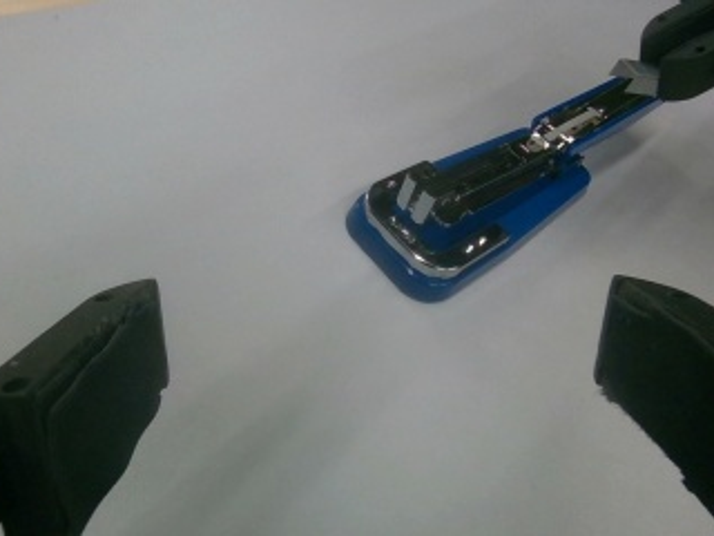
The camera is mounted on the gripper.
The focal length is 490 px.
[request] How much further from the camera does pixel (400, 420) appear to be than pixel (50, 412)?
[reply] 4.2 inches
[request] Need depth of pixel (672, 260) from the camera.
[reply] 9.8 inches
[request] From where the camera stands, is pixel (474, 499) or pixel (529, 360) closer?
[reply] pixel (474, 499)
